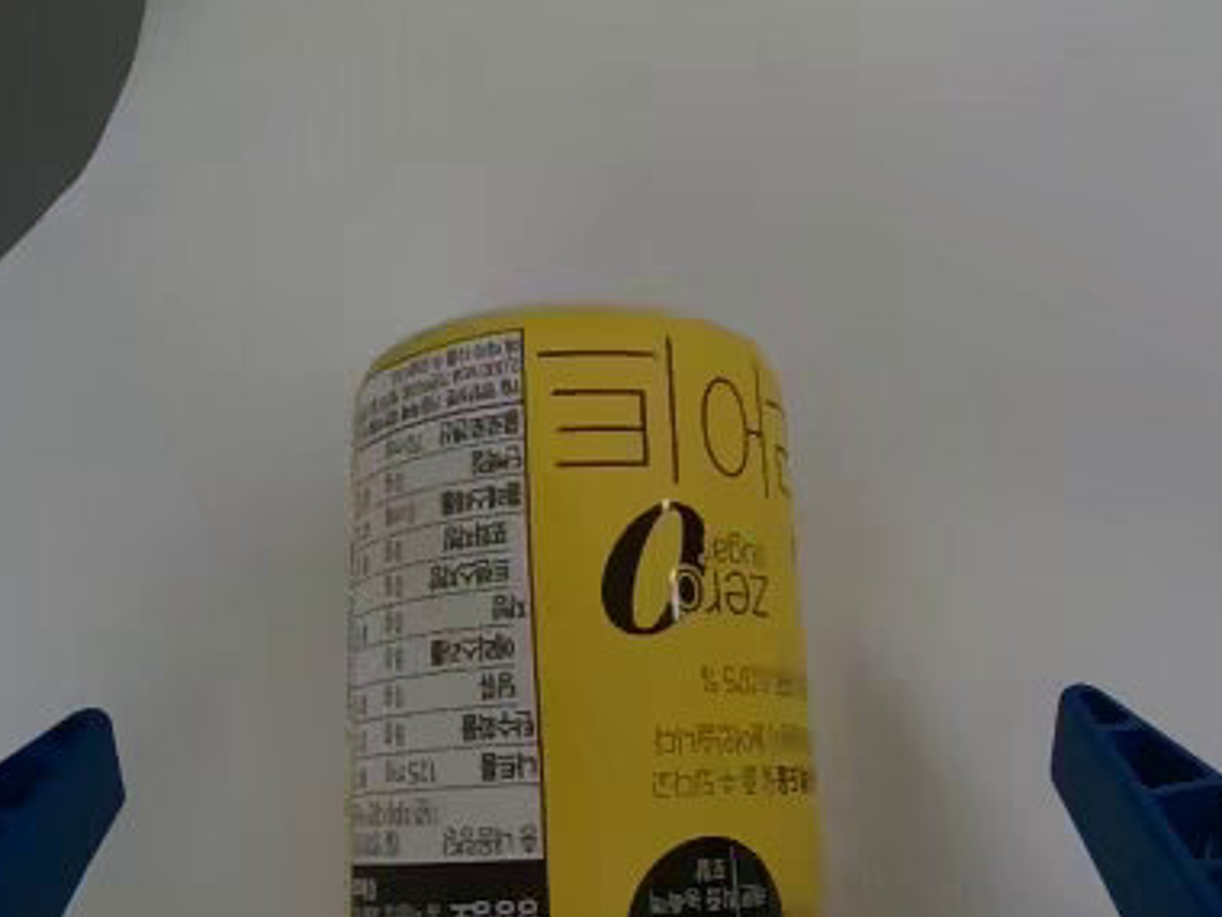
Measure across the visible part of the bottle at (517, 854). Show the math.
Real size ≈ 5.8 cm
Opposite edges: (352, 854), (818, 854)
Size in the image = 818 - 352 = 466 px
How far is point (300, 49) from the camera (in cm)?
26.0
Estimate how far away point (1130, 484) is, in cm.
19.6
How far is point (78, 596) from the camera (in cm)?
22.6
